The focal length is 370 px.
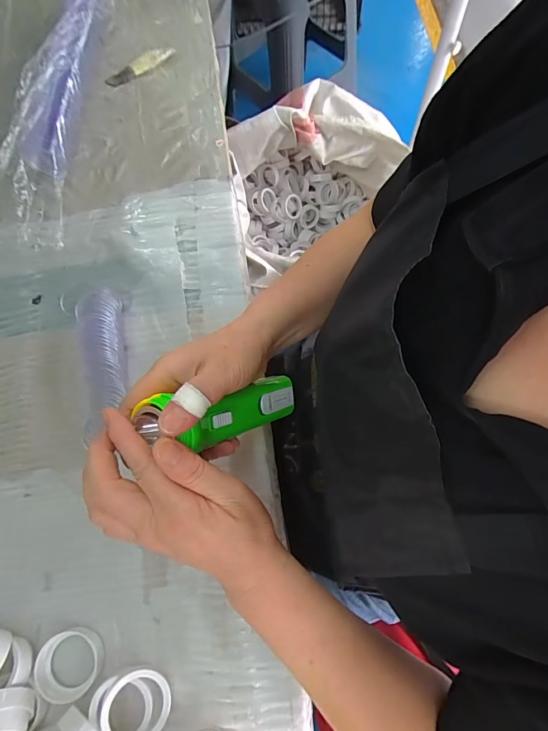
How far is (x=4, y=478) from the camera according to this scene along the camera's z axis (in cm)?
35.9

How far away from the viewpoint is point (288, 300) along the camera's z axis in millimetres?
330

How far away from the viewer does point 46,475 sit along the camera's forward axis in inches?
14.27

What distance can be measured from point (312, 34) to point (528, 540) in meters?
1.54

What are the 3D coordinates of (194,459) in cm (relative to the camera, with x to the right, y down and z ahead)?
(-5.0, 6.0, 23.6)

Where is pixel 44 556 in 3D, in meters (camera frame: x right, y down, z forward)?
(-0.208, 0.174, 0.339)

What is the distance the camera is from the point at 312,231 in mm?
936

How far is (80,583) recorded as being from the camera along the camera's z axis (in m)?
0.33

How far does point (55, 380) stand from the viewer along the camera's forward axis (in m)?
0.40

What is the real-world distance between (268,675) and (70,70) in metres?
0.65

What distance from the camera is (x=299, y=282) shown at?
1.122 ft

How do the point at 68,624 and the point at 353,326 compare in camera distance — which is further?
the point at 68,624

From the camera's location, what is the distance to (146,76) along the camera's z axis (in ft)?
1.63

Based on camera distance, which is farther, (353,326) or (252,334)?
(252,334)

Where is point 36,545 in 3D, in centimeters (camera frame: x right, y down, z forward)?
(-21.5, 16.5, 34.2)

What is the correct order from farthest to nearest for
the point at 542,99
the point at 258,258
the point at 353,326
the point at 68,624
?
the point at 258,258, the point at 68,624, the point at 353,326, the point at 542,99

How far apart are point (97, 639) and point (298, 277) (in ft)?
1.20

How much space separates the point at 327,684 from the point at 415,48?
6.318 feet

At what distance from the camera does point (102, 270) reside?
43.4 cm

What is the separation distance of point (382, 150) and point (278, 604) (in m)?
0.82

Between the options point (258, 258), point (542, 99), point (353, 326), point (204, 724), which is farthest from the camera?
point (258, 258)

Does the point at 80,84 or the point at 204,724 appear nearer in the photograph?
the point at 204,724
